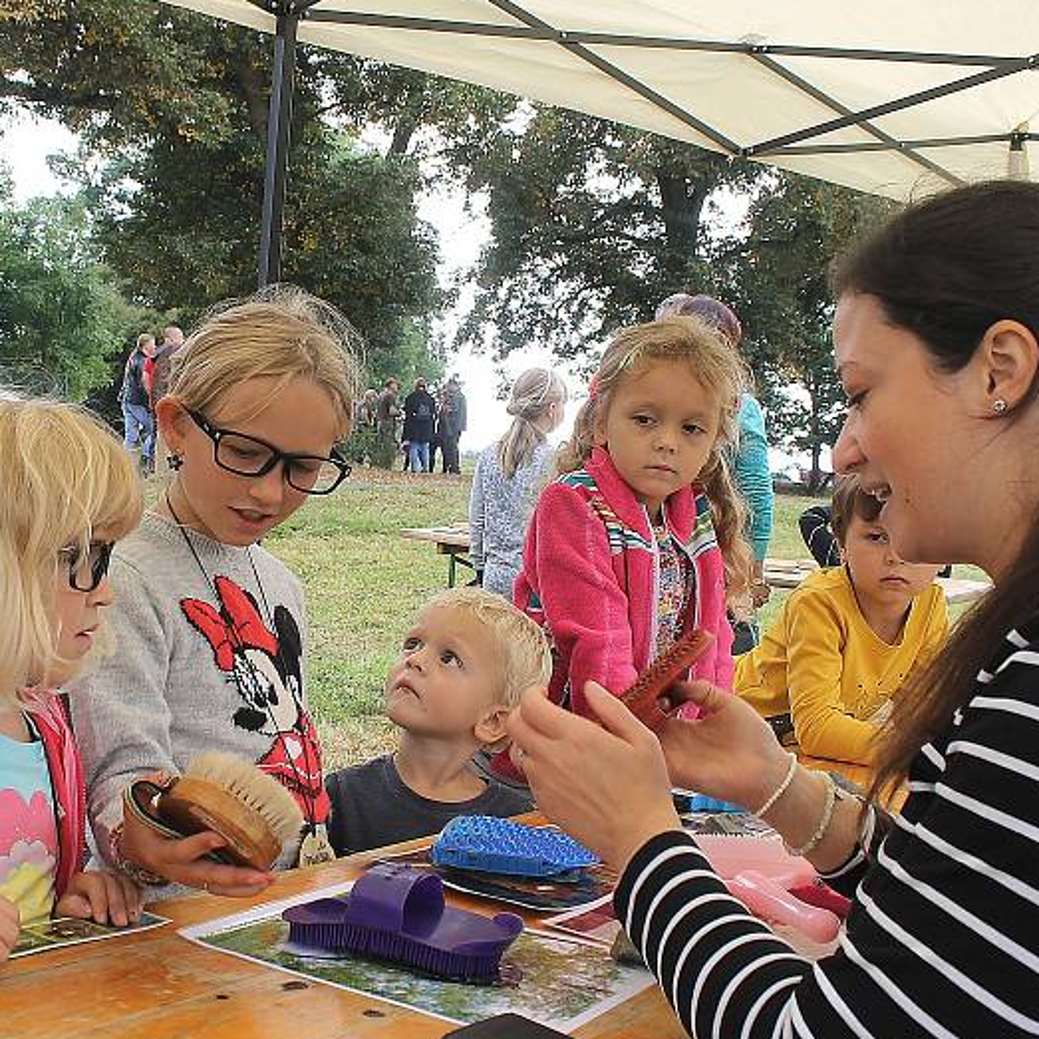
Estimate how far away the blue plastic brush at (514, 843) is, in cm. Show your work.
Edge pixels: (432, 845), (598, 862)
True size across the line of sight ≈ 21.1 cm
Size in the image = √((598 - 432)² + (862 - 845)²) = 167 px
Focal length ≈ 1290 px
Depth = focal length × true size / size in the image = 1290 × 21.1 / 167 = 163.0 cm
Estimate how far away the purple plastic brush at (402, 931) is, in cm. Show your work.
Edge pixels: (283, 912), (504, 961)
True size across the line of sight ≈ 22.9 cm
Size in the image = √((504 - 283)² + (961 - 912)²) = 226 px
Depth = focal length × true size / size in the image = 1290 × 22.9 / 226 = 130.7 cm
